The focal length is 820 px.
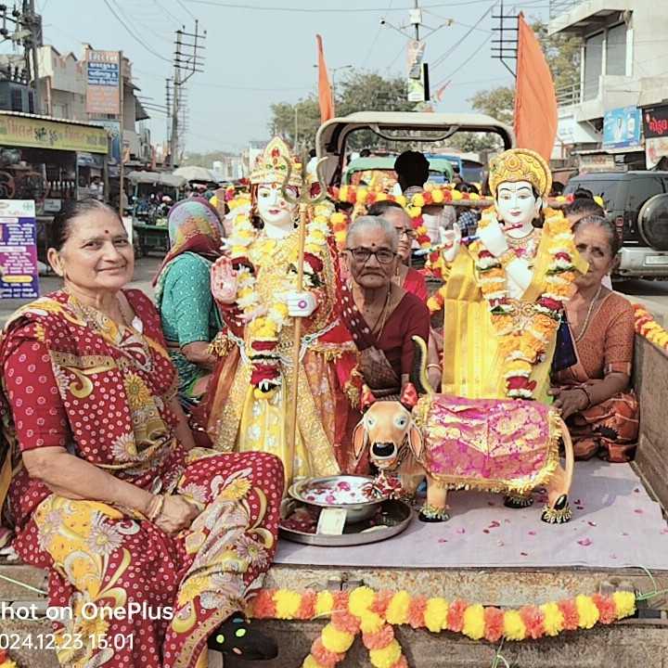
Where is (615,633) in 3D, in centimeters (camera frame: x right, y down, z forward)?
(89, 95, 261)

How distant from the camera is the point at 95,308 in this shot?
9.55 ft

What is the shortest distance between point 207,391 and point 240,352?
27 centimetres

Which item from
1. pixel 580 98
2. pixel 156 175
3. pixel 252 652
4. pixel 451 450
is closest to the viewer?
pixel 252 652

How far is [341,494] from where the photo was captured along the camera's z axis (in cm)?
320

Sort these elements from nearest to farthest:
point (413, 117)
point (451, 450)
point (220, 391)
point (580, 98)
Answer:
point (451, 450) → point (220, 391) → point (413, 117) → point (580, 98)

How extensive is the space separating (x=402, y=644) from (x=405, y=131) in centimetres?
480

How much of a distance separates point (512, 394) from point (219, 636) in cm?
160

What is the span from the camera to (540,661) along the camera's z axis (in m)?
2.62

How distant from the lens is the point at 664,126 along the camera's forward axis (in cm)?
1958

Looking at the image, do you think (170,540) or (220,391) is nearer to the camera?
(170,540)

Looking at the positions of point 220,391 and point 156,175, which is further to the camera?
point 156,175

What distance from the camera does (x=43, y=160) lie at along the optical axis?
58.4ft

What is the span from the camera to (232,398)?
11.9 ft

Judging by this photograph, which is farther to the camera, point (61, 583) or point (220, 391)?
point (220, 391)

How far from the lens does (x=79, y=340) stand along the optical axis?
2.76 m

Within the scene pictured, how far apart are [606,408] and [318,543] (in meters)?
1.72

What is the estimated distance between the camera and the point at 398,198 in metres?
6.77

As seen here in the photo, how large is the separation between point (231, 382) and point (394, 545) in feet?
3.77

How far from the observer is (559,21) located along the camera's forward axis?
34031 mm

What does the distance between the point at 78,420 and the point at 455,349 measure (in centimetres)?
169

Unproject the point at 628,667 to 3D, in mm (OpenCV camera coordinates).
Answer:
(937, 1061, 2617)

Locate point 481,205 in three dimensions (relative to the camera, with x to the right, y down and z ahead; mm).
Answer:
(1253, -1088, 6969)
